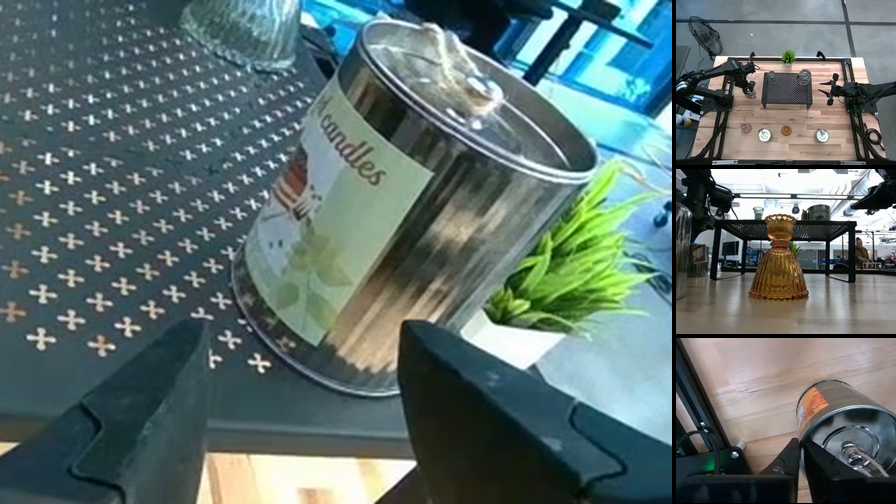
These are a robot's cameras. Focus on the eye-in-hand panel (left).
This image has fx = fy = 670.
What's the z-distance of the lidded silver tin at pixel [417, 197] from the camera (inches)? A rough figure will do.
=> 7 in.
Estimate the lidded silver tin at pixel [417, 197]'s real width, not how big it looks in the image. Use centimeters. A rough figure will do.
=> Around 7 cm, I'd say.
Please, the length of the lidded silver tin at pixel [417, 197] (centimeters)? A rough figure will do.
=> It comes to about 11 cm.
